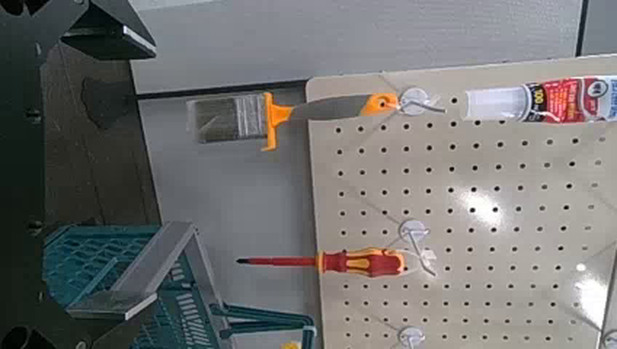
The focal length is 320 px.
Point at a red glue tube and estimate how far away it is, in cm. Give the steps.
Position in the image: (575, 99)
Edges: (538, 82), (541, 122)
Size in the image = √((541 − 538)² + (122 − 82)²) = 40 px
Real size ≈ 3.7 cm
Distance = focal length × real size ÷ size in the image = 320 × 3.7 ÷ 40 = 29.6 cm
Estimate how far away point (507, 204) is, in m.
0.41
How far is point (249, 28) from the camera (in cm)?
42.1
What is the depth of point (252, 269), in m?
0.52
